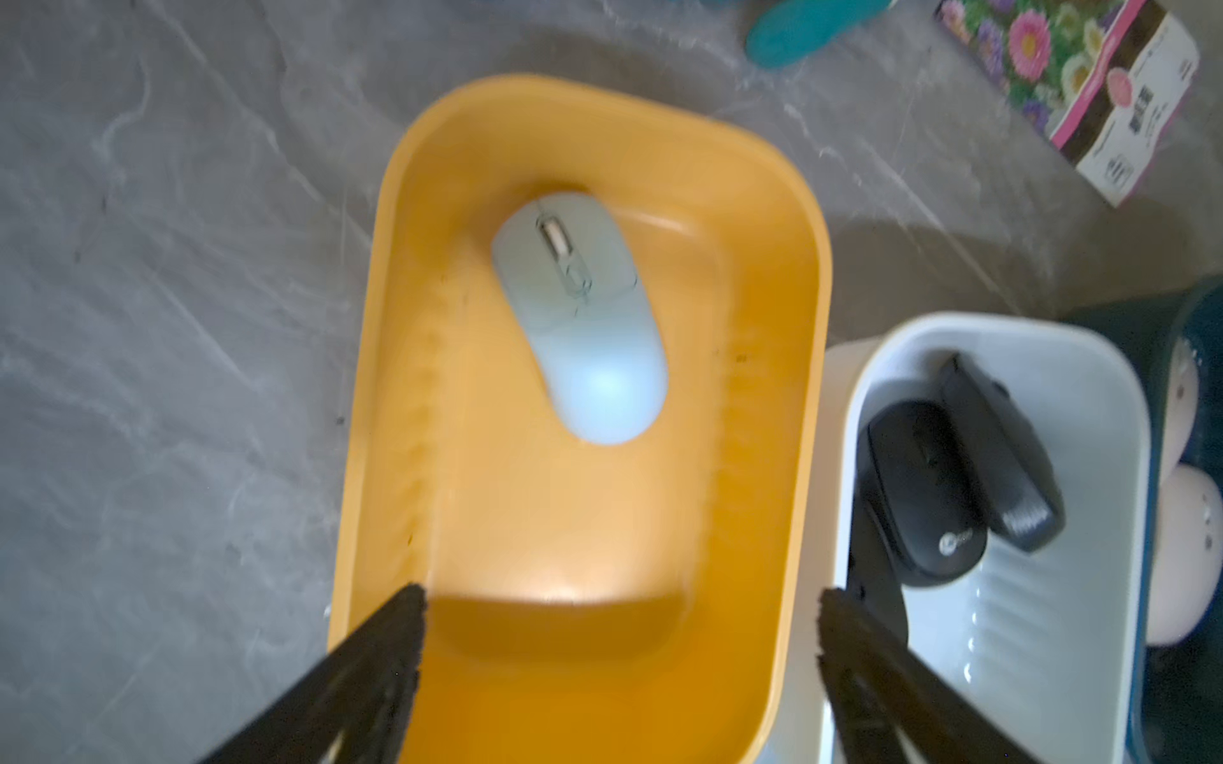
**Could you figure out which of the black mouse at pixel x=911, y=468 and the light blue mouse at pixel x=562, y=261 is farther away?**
The black mouse is deeper.

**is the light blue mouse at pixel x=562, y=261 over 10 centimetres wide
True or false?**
False

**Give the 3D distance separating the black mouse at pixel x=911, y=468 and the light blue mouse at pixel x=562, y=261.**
Roughly 8.0 inches in a straight line.

